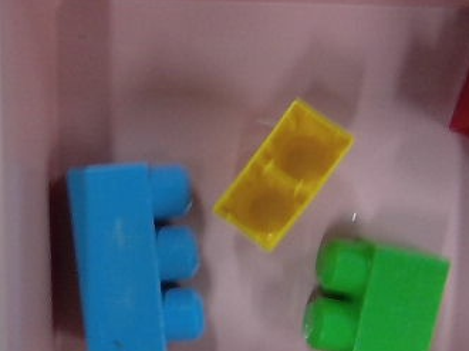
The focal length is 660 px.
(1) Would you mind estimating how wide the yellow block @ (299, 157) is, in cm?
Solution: 3.9cm
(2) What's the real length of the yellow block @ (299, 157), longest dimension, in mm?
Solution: 77mm
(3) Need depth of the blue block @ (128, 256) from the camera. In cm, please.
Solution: 34.7cm
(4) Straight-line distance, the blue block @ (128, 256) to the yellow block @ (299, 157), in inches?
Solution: 4.2in
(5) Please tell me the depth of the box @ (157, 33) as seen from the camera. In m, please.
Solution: 0.385m
